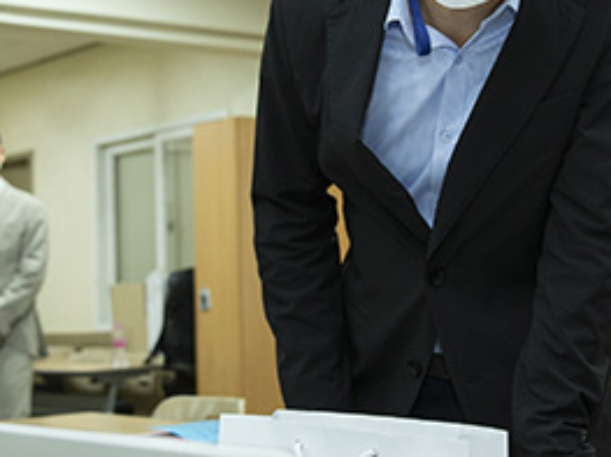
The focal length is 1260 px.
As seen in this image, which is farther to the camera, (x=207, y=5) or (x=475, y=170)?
(x=207, y=5)

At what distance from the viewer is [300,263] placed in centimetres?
180

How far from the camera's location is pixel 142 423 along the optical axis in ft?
12.0

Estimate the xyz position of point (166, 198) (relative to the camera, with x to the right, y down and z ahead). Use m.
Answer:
(-1.05, -0.23, 9.64)

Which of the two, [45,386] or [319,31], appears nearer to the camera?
[319,31]

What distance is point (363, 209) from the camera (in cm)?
177

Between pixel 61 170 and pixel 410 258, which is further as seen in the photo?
pixel 61 170

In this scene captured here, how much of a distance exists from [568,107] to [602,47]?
0.10m

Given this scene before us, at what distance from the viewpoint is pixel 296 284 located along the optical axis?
1794 mm

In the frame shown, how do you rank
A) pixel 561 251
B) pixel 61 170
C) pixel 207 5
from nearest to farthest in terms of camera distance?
pixel 561 251 < pixel 207 5 < pixel 61 170

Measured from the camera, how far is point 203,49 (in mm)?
8721

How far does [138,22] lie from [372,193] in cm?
654

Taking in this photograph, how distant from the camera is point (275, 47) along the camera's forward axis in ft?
6.03

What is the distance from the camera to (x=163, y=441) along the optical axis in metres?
0.65

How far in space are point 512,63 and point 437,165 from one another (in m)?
0.17

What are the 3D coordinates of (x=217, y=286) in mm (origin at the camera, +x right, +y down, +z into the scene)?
(-503, 332, 7300)

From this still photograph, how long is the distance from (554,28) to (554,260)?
31 cm

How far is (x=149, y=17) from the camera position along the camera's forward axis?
8.00 meters

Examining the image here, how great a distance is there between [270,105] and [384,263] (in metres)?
0.30

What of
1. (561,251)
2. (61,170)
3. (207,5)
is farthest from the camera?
(61,170)

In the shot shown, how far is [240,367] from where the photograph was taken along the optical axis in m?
7.07

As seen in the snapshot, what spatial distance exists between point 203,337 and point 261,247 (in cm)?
561

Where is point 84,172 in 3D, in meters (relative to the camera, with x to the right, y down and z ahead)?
(-1.81, -0.46, 10.48)
